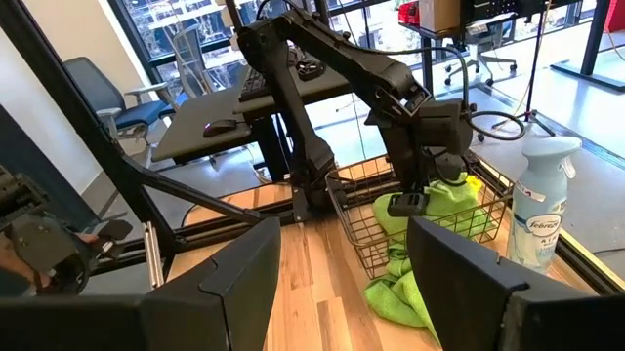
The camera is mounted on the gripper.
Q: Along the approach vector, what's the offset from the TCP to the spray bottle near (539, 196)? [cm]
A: about 26.6 centimeters
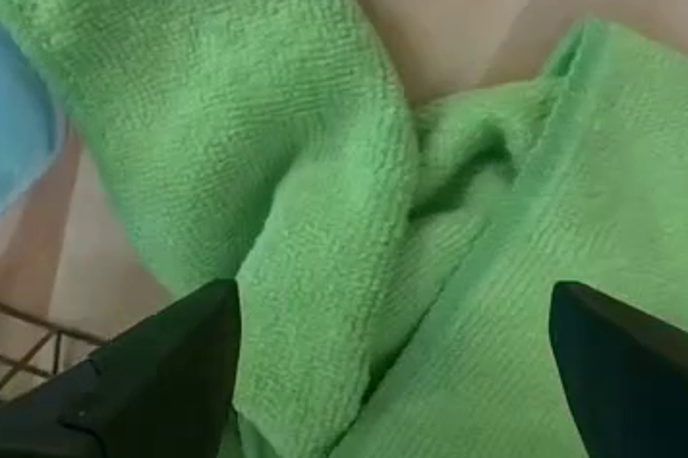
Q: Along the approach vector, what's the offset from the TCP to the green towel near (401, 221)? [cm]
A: about 2.4 centimeters
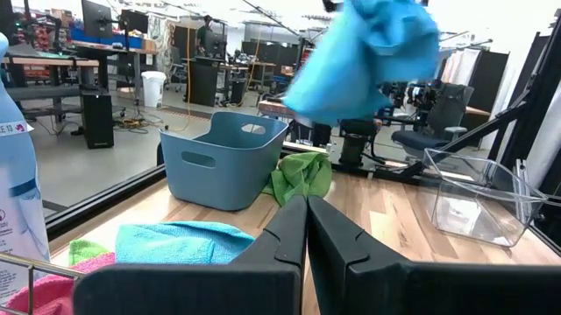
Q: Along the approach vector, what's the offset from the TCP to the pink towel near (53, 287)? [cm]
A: about 6.8 centimeters
